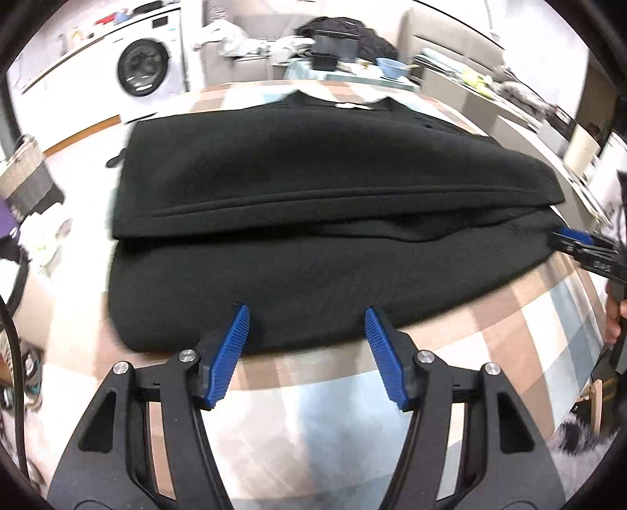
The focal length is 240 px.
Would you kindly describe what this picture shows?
A partly folded black garment lies on a checkered tablecloth in front of a gripper with blue-padded fingers, with another gripper at the right and a washing machine and a sofa in the background.

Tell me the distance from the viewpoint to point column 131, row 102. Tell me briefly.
129.6 centimeters, roughly.

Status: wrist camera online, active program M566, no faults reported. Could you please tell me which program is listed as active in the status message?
The active program is M566.

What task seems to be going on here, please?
Folding a garment.

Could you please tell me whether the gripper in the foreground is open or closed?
It is open.

